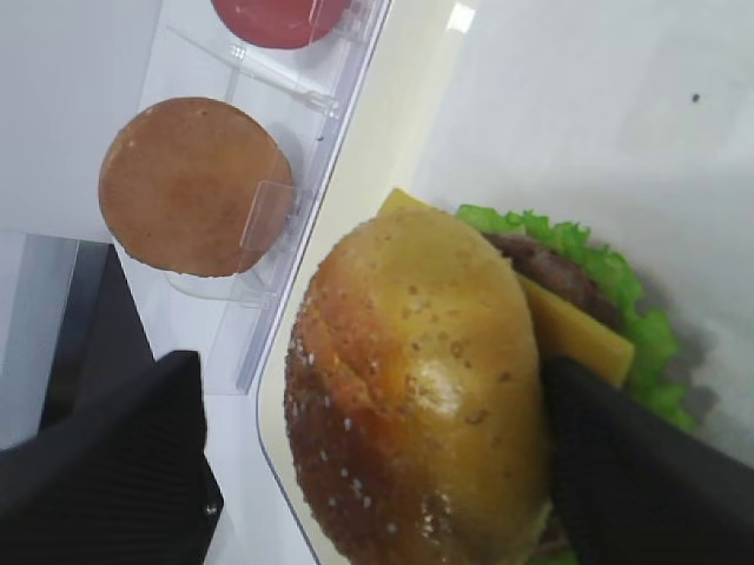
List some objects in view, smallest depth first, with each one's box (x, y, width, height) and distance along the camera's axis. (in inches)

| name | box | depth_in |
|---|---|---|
| yellow cheese slice | [378, 188, 256, 198] | 4.8 |
| green lettuce leaf | [456, 205, 238, 360] | 5.1 |
| brown burger patty | [483, 233, 138, 98] | 5.4 |
| white cutting board | [259, 0, 495, 565] | 6.6 |
| brown round patty | [99, 98, 196, 179] | 11.4 |
| clear plastic holder | [141, 0, 249, 394] | 13.2 |
| white cutting board | [0, 0, 161, 242] | 24.8 |

